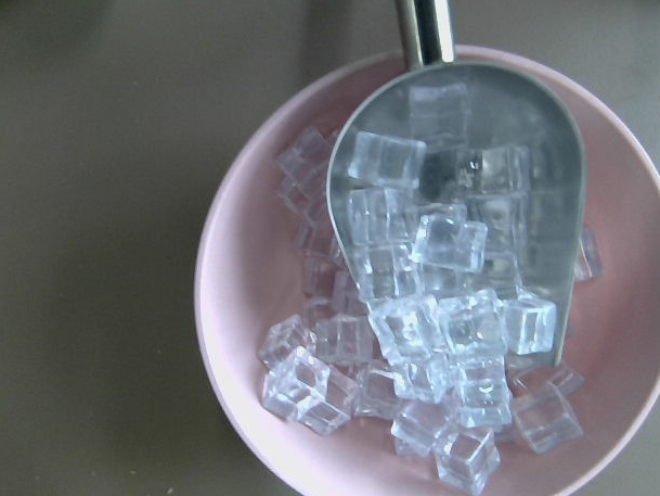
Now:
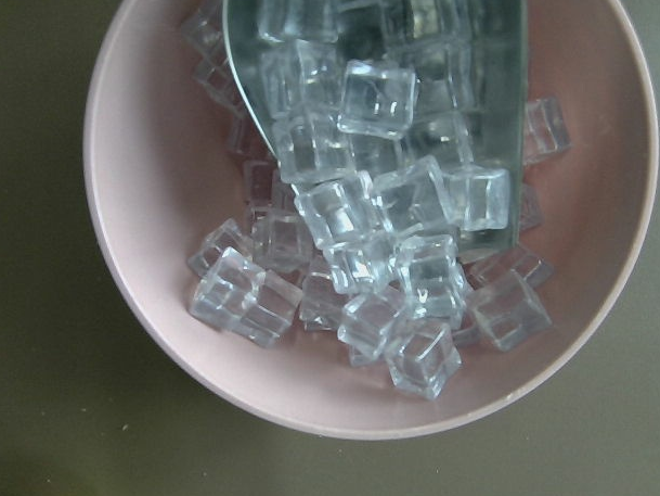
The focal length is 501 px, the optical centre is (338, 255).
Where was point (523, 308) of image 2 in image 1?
[561, 421]
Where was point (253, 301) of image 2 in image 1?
[319, 397]
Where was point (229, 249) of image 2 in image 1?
[299, 348]
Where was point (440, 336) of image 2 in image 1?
[486, 439]
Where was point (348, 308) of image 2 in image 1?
[404, 409]
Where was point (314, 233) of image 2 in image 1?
[382, 344]
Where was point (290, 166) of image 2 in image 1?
[368, 287]
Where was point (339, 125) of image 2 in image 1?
[413, 256]
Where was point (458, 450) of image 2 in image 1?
out of view
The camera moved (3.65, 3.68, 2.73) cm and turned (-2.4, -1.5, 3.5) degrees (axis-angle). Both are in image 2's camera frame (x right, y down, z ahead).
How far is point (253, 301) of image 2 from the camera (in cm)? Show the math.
Same point in image 1: (319, 397)
Lens distortion: small
Without the rotation = (319, 397) rotated by (2.4, 1.5, -3.5) degrees = (340, 375)
Parallax in x = 340 - 253 = 87 px
Pixels from centre = 340 - 338 = 2 px
Depth = (focal length * move right - pixels from centre * move ahead) / parallax = (501 * 3.65 - 2 * 2.73) / 87 = (1828.65 - 5.46) / 87 = 1823.19 / 87 = 21.0 cm
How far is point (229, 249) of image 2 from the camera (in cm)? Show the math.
Same point in image 1: (299, 348)
Lens distortion: small
Without the rotation = (299, 348) rotated by (2.4, 1.5, -3.5) degrees = (317, 328)
Parallax in x = 317 - 229 = 88 px
Pixels from centre = 317 - 338 = -21 px
Depth = (focal length * move right - pixels from centre * move ahead) / parallax = (501 * 3.65 - (-21) * 2.73) / 88 = (1828.65 - (-57.33)) / 88 = 1885.98 / 88 = 21.4 cm
